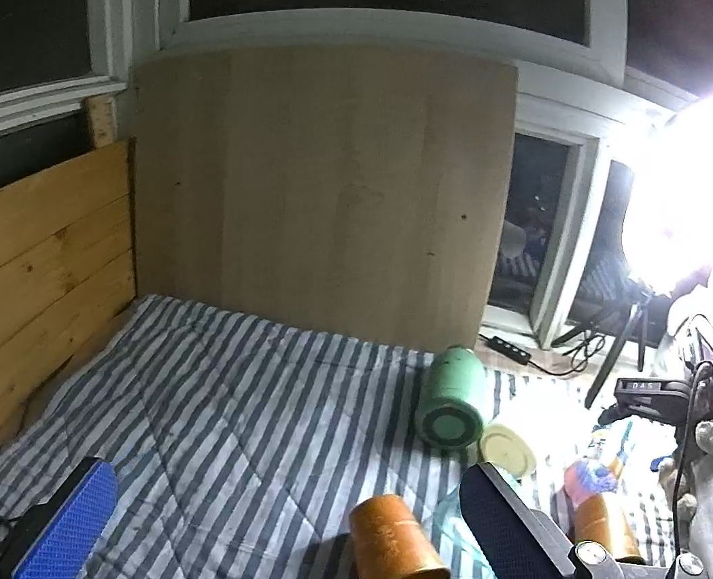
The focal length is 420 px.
<question>Along the camera's depth axis, how much farther is pixel (436, 193) than pixel (198, 467)? Report lengths in metres. Round it.</question>
<answer>Approx. 0.16 m</answer>
<question>Work out how far pixel (225, 38) is from the camera's viewpoint. Report lengths in metres. Round it.</question>
<answer>Approx. 0.60 m</answer>
<question>What depth does the camera see pixel (173, 331) at? Report lengths in metres. Round it.</question>
<answer>Approx. 0.63 m</answer>
<question>What's the z-distance of pixel (208, 68) from the camera? Report lengths in metres. Round it.</question>
<answer>Approx. 0.59 m</answer>
